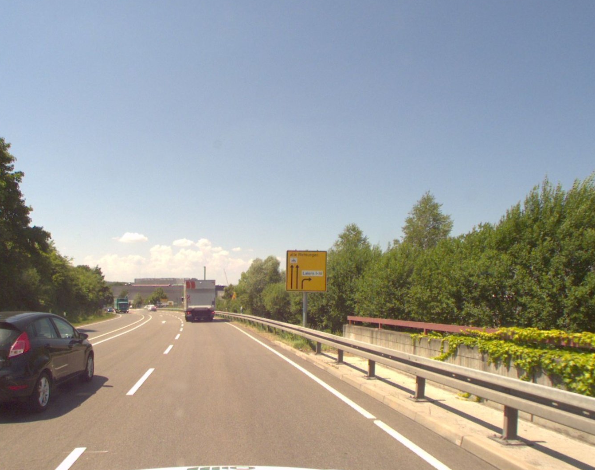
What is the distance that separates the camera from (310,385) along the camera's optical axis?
7.88 metres

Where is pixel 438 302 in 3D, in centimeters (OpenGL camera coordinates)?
(660, -338, -2246)

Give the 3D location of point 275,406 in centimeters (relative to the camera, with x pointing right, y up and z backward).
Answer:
(-34, -248, -610)

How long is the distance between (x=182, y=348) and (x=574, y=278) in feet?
44.3

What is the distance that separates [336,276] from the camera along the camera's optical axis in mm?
34853

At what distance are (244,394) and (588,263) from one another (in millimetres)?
14368

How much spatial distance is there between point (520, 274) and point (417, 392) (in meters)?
12.5

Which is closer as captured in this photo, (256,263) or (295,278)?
(295,278)

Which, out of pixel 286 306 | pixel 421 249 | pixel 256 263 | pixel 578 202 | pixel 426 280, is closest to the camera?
pixel 578 202

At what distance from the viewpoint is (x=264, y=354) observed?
12745 mm

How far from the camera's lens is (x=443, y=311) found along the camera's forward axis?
21.4m

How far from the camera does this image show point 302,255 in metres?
21.7

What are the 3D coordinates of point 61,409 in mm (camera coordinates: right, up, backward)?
(-3496, -2511, -5554)

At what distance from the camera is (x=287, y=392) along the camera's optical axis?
7.10m

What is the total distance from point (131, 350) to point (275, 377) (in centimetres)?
719

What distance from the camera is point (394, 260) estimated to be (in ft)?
101

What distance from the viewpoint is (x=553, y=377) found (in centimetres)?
567

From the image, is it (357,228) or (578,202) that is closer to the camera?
(578,202)

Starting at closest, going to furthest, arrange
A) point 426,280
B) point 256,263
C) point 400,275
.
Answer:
point 426,280 < point 400,275 < point 256,263

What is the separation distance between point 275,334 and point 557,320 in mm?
10655

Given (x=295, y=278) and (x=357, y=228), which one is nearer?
(x=295, y=278)

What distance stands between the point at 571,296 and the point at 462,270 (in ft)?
15.4

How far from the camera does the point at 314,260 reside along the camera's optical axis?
2175cm
